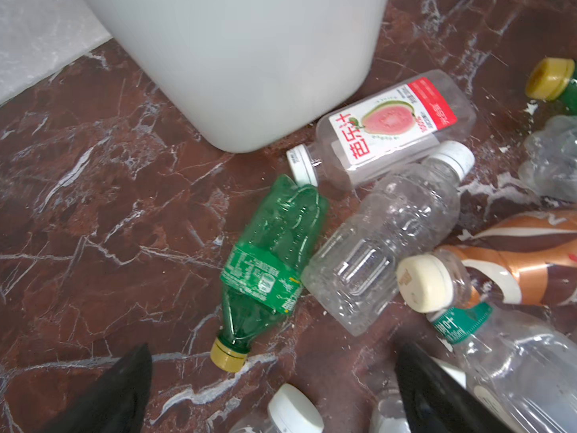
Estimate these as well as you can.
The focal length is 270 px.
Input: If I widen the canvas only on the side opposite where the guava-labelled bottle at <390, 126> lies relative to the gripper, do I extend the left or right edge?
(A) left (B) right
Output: A
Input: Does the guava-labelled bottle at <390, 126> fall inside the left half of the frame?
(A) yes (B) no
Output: B
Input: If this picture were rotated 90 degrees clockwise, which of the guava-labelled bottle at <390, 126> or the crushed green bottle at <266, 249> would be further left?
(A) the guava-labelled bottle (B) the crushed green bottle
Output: B
